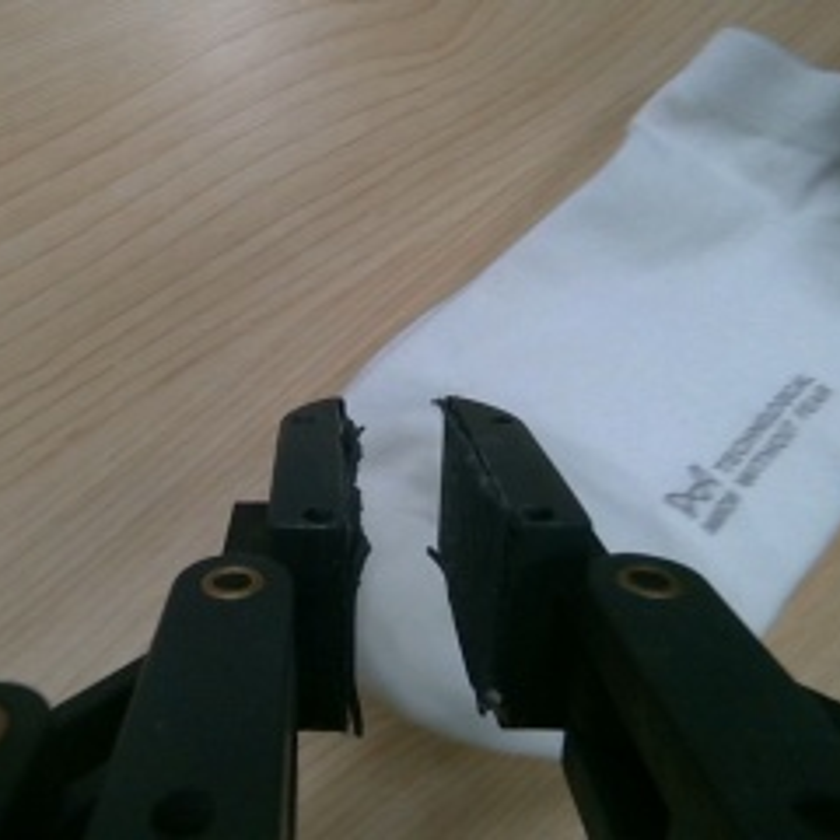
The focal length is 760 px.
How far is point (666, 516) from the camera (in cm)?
13.2
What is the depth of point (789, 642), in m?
0.13
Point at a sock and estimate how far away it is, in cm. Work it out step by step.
Pixel: (729, 313)
Edges: (502, 259), (805, 569)
Size in the image = sqrt((805 - 502)^2 + (569 - 259)^2) = 433 px
True size: about 8.6 cm
Depth = focal length * true size / size in the image = 760 * 8.6 / 433 = 15.1 cm
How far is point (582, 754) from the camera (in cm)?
7.0
